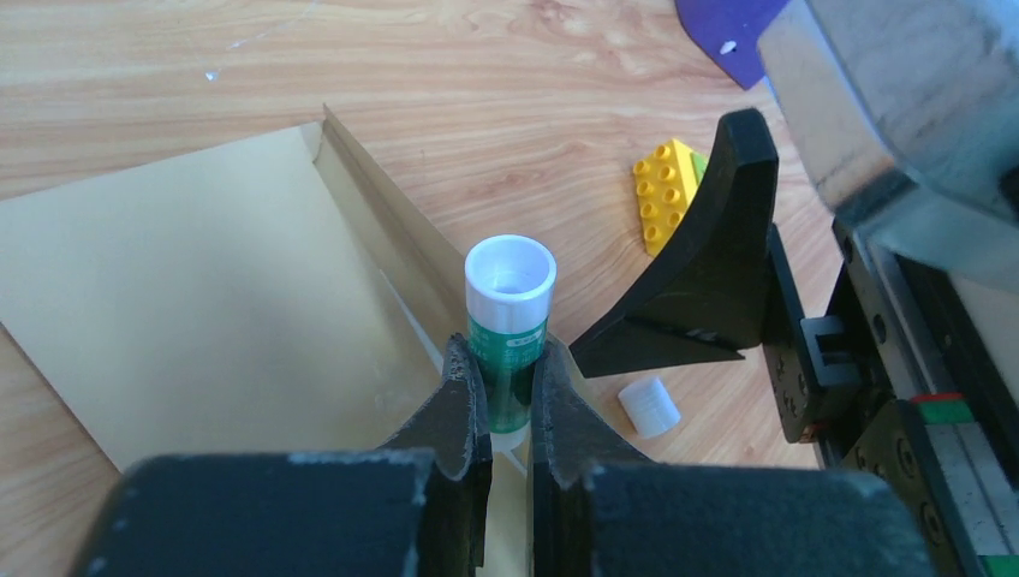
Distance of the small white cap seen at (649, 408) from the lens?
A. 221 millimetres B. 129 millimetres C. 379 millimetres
A.
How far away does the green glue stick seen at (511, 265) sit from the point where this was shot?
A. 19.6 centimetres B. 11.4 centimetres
B.
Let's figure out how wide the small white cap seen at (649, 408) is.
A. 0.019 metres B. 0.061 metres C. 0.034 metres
A.
